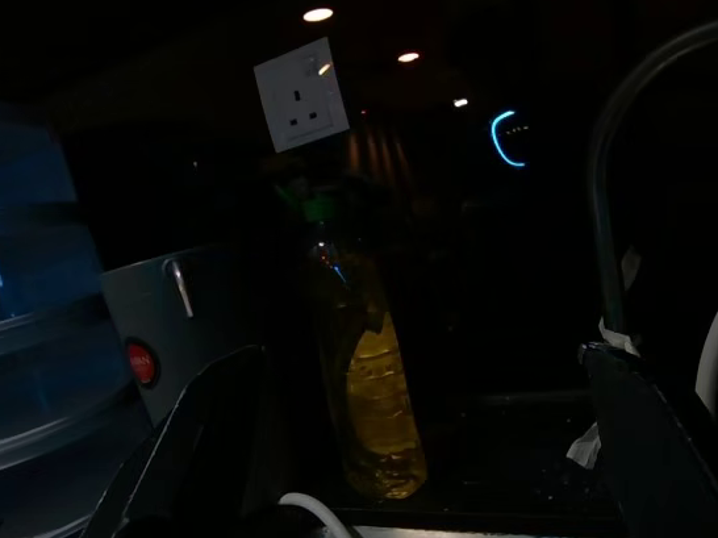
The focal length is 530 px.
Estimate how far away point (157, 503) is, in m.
0.06
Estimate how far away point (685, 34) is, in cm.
28.2
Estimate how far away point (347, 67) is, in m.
0.46
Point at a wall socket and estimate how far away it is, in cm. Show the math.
Location: (296, 83)
Endpoints: (289, 51), (313, 140)
Span in pixels = √((313 - 289)² + (140 - 51)²) = 92 px
Real span ≈ 8.1 cm
Distance = focal length × real span / span in pixels = 530 × 8.1 / 92 = 46.7 cm
